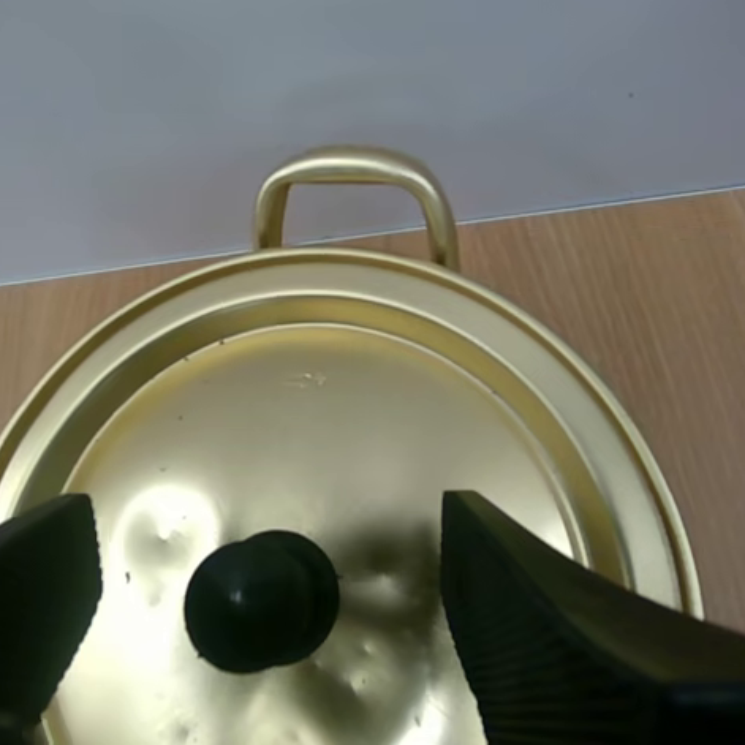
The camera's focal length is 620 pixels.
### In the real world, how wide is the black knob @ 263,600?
It's about 0.033 meters across.

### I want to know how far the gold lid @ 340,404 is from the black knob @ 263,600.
Straight line: 0.053 meters.

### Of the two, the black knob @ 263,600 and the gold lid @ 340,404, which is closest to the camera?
The black knob sits closer.

